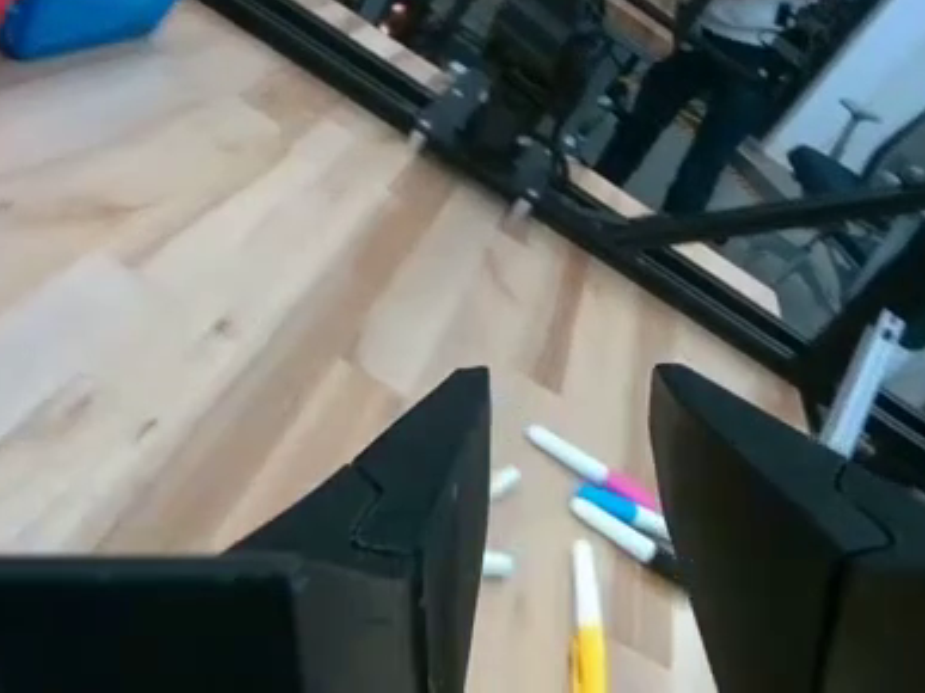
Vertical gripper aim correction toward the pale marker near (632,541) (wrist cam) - Down
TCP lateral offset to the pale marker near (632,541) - 5.8 cm right
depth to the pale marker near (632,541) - 42.8 cm
